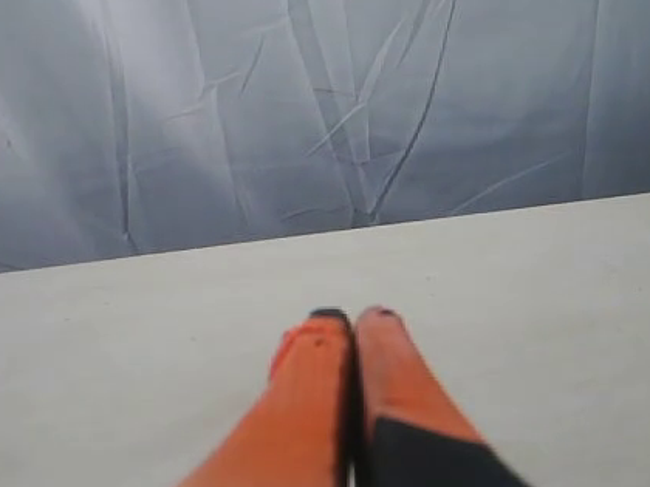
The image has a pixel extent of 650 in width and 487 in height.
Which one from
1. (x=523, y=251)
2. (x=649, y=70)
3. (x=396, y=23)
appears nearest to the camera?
(x=523, y=251)

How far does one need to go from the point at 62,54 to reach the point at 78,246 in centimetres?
22.1

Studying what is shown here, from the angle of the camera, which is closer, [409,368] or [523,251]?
[409,368]

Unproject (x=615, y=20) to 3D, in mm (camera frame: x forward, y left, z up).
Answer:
(779, -306, 234)

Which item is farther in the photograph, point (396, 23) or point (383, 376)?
point (396, 23)

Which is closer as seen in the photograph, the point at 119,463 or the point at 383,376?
the point at 383,376

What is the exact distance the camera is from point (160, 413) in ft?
1.874

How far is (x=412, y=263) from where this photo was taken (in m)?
0.694

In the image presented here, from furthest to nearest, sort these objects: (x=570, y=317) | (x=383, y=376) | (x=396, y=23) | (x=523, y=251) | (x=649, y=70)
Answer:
(x=649, y=70) → (x=396, y=23) → (x=523, y=251) → (x=570, y=317) → (x=383, y=376)

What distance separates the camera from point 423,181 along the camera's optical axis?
34.49 inches

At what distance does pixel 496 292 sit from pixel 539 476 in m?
0.181

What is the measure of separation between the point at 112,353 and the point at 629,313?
1.363 feet

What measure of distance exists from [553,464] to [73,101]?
1.803ft

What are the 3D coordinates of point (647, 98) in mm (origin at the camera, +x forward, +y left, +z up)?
(838, -363, 163)

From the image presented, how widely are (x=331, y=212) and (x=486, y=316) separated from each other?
301mm

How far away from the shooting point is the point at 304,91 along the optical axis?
2.605 ft

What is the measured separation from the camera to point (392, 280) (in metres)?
0.676

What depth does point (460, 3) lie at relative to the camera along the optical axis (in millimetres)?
753

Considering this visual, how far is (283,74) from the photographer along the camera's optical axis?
780 millimetres

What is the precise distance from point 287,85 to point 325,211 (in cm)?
16.6

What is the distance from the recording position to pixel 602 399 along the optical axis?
21.80 inches

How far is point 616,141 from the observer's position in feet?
2.851

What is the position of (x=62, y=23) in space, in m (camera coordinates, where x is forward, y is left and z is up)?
(0.714, 0.248, 0.208)
